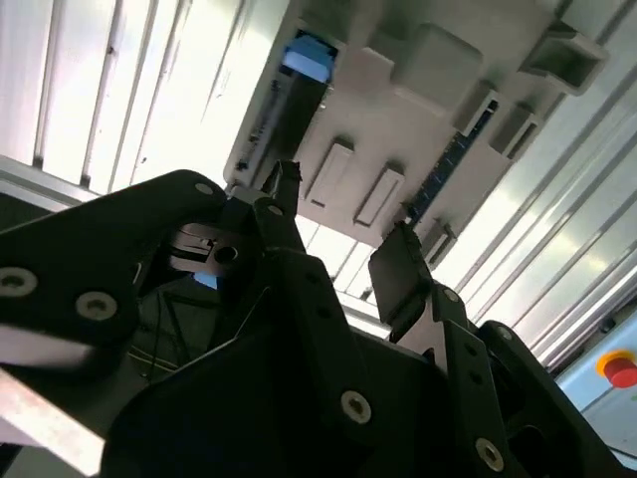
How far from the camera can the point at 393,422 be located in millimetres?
72

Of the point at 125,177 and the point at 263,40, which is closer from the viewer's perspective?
the point at 263,40

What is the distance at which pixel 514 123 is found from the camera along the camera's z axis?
294 millimetres

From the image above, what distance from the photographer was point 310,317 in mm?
77

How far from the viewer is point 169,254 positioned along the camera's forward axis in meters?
0.099

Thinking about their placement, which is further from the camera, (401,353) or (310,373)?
(401,353)

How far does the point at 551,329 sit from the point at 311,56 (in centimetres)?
40.9

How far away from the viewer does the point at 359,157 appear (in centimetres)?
31.9

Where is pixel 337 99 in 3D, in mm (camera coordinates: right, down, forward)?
(16, -104, 296)

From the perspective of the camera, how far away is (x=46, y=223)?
0.232 feet

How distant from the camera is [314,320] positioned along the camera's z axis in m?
0.076

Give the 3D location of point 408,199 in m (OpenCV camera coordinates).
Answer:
(0.078, -0.032, 0.338)

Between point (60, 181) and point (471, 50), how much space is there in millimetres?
338

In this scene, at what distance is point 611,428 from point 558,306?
0.592ft

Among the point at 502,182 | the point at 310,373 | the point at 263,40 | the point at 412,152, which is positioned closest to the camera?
the point at 310,373

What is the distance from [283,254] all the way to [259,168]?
0.289ft

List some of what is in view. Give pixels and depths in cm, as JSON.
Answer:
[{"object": "flat rectangular silver metal disk", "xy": [290, 100], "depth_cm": 15.7}, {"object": "grey plastic fixture", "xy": [418, 90], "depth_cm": 16.3}]

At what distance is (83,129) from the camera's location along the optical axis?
319mm
